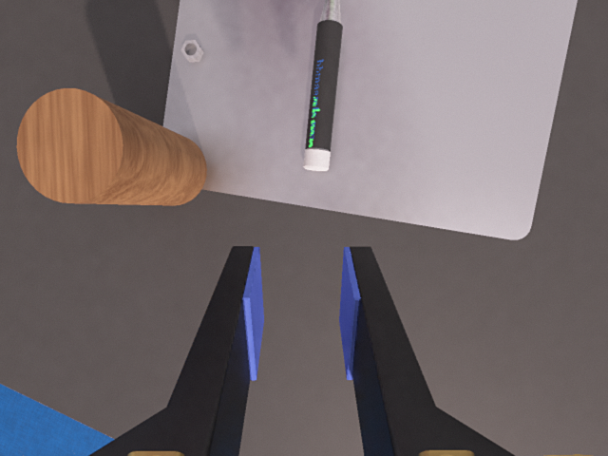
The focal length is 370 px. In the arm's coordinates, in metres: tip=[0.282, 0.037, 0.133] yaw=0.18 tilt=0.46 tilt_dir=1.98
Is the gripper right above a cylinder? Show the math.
Cylinder: pixel (104, 154)
Where the gripper would land: (323, 245)
Gap right in the image ~ -0.072 m
Gap up in the image ~ 0.038 m
Image right, in the arm's axes = (cos(yaw), sin(yaw)) = (cos(0.18), sin(0.18)) = (0.984, 0.179)
Image up, in the arm's axes = (-sin(yaw), cos(yaw)) = (-0.179, 0.984)
Move = gap right * image right + gap up * image up = -0.072 * (0.984, 0.179) + 0.038 * (-0.179, 0.984) = (-0.078, 0.025) m
Goal = tip + move = (0.282, 0.037) + (-0.078, 0.025) = (0.204, 0.062) m
Length of the move = sqrt((-0.078)**2 + 0.025**2) = 0.082 m
Lined up (within 0.02 m)? 0.082 >= 0.02, so no
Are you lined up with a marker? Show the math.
Marker: pixel (323, 87)
Where the gripper would land: (323, 245)
Gap right in the image ~ 0.000 m
Gap up in the image ~ 0.079 m
Image right, in the arm's axes = (cos(yaw), sin(yaw)) = (cos(0.18), sin(0.18)) = (0.984, 0.179)
Image up, in the arm's axes = (-sin(yaw), cos(yaw)) = (-0.179, 0.984)
Move = gap right * image right + gap up * image up = 0.000 * (0.984, 0.179) + 0.079 * (-0.179, 0.984) = (-0.014, 0.078) m
Goal = tip + move = (0.282, 0.037) + (-0.014, 0.078) = (0.268, 0.115) m
Length of the move = sqrt((-0.014)**2 + 0.078**2) = 0.079 m
Lined up (within 0.02 m)? 0.079 >= 0.02, so no
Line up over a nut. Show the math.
Nut: pixel (188, 47)
Where the gripper would land: (323, 245)
Gap right in the image ~ -0.074 m
Gap up in the image ~ 0.107 m
Image right, in the arm's axes = (cos(yaw), sin(yaw)) = (cos(0.18), sin(0.18)) = (0.984, 0.179)
Image up, in the arm's axes = (-sin(yaw), cos(yaw)) = (-0.179, 0.984)
Move = gap right * image right + gap up * image up = -0.074 * (0.984, 0.179) + 0.107 * (-0.179, 0.984) = (-0.092, 0.092) m
Goal = tip + move = (0.282, 0.037) + (-0.092, 0.092) = (0.190, 0.129) m
Length of the move = sqrt((-0.092)**2 + 0.092**2) = 0.130 m
Lined up before moving (within 0.02 m)? 0.130 >= 0.02, so no
